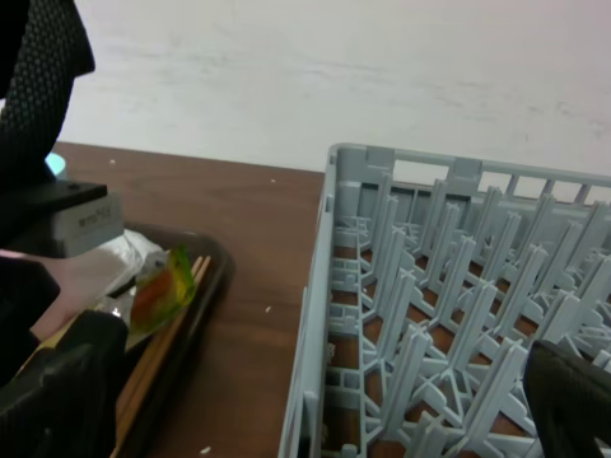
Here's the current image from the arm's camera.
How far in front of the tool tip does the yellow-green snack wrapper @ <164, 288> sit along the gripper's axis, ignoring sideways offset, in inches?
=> about 7.1 inches
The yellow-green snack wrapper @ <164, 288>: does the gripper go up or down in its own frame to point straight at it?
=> down
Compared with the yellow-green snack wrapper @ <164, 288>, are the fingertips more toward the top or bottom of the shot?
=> bottom
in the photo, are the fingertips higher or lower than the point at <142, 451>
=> higher
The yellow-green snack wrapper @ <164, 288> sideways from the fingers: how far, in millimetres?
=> 110 millimetres to the left
